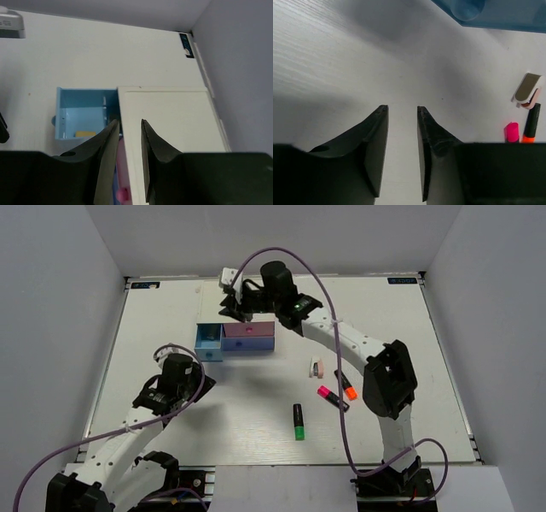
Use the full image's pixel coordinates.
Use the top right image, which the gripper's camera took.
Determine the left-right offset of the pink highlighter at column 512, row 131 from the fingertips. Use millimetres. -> I'd say 201 mm to the right.
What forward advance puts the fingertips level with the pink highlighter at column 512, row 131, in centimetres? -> 10.8 cm ahead.
